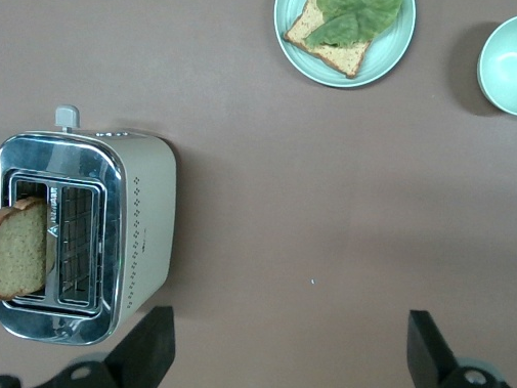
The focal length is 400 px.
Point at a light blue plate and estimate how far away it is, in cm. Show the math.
Location: (389, 46)
Opposite edges: (274, 14), (415, 14)
Size in pixels = 415 − 274 = 141 px
Physical size ≈ 19.9 cm
Distance = focal length × physical size / size in pixels = 400 × 19.9 / 141 = 56.5 cm
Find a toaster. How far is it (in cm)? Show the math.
Location: (106, 182)
Opposite edges: (83, 131), (83, 344)
Size in pixels = 344 − 131 = 213 px
Physical size ≈ 25.5 cm
Distance = focal length × physical size / size in pixels = 400 × 25.5 / 213 = 47.9 cm
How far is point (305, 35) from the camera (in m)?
0.559
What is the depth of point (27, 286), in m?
0.450
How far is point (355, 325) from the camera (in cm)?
63.6
